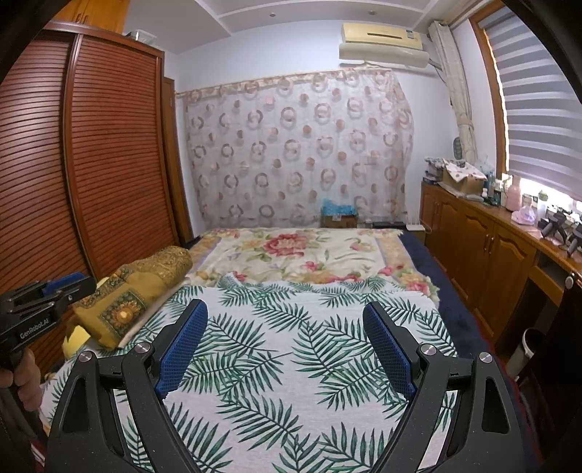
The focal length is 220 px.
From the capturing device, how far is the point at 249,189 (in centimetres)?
217.2

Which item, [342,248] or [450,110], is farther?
[450,110]

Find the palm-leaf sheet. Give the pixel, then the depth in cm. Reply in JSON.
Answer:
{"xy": [291, 363], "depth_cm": 28.4}

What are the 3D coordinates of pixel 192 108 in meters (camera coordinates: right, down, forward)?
(-0.970, -1.384, 1.903)

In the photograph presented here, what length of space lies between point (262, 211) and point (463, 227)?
181.6 cm

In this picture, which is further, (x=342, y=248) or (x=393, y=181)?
(x=393, y=181)

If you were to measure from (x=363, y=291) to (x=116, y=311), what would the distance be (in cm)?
72.8

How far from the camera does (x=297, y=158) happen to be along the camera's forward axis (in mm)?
2007

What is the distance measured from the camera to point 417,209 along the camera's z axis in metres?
1.989

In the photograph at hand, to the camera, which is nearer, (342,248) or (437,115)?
(342,248)

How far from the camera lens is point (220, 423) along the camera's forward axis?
19.7cm

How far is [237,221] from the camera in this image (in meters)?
2.315

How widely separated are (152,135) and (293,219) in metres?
1.504

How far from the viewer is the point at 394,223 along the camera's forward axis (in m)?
2.018

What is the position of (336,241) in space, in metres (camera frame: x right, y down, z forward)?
(0.312, 0.002, 1.333)

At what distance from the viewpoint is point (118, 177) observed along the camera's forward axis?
2.826ft

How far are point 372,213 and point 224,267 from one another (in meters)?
1.540

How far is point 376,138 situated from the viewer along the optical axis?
1.797 metres
